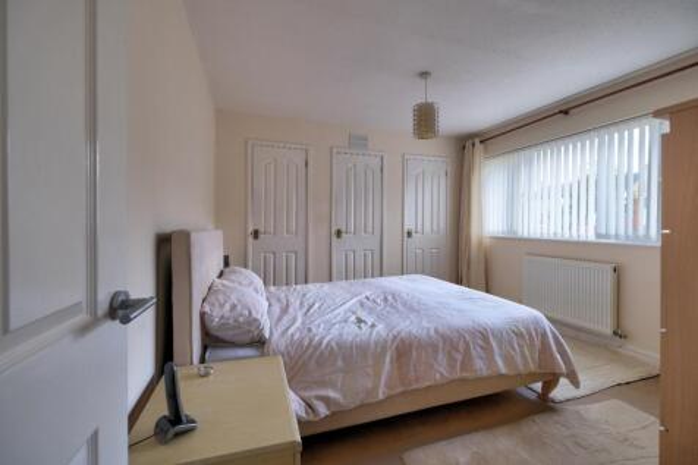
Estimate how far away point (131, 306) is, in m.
0.441
